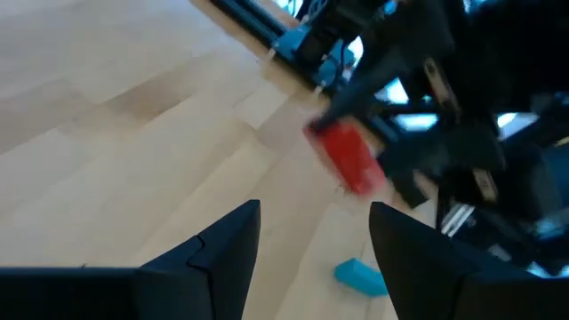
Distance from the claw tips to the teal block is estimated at 244mm.
